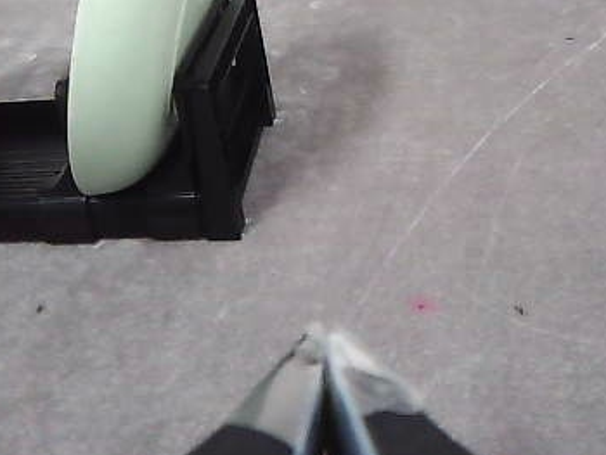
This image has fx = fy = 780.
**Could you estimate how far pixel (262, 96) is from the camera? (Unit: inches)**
17.0 inches

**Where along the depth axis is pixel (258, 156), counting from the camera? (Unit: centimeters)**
41.4 centimeters

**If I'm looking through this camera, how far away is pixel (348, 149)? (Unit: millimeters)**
407 millimeters

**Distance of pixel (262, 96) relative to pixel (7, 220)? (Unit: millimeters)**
148 millimeters

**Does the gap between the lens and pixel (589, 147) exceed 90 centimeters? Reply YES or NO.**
NO

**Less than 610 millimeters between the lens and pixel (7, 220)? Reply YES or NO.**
YES

